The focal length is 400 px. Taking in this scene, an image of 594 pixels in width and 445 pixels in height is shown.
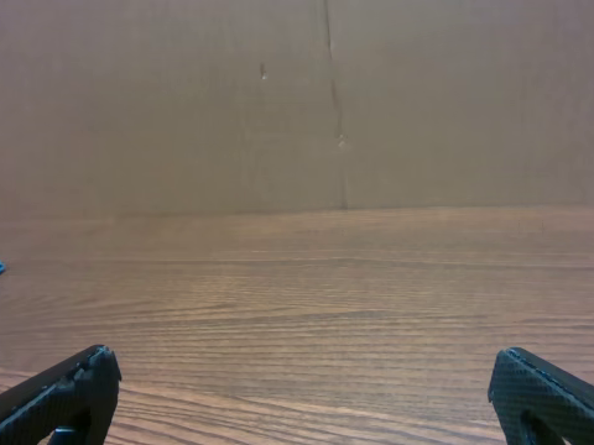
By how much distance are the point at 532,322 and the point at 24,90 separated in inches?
32.37

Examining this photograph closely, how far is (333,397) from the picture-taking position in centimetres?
31.8

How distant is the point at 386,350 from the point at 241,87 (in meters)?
0.426

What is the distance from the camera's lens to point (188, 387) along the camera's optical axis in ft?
1.149

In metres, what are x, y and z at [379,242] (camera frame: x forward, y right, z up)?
(0.532, 0.110, -0.027)

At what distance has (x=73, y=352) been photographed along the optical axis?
1.366ft

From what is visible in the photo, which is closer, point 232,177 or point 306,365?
point 306,365

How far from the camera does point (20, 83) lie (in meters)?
0.685

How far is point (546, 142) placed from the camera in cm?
52.5

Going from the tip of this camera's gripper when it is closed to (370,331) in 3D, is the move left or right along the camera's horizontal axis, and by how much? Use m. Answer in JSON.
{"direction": "right", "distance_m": 0.068}

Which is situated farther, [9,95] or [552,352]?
[9,95]

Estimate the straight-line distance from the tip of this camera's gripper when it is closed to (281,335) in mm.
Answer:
308

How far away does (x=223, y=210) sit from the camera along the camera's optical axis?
2.306ft

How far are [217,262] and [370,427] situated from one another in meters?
0.317

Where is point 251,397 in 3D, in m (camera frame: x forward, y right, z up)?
(0.330, -0.037, -0.144)

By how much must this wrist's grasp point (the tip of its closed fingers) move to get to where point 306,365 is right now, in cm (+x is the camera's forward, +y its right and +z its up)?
(25.9, 0.7, -9.2)

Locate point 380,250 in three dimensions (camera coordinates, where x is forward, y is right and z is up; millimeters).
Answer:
(515, 108, -36)

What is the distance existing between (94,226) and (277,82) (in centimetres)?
43.1

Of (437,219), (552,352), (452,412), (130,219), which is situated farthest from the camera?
(130,219)

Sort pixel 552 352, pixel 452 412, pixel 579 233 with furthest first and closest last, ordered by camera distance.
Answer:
pixel 579 233 > pixel 552 352 > pixel 452 412

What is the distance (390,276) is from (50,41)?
2.074ft

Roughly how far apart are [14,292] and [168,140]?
0.312 meters

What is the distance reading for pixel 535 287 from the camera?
403 millimetres

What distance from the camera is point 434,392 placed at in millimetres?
307

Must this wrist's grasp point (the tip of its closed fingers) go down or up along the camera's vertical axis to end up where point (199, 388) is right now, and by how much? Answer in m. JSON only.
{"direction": "down", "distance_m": 0.109}

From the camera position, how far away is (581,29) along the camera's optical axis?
0.458 m

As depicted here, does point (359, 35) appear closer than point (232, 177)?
Yes
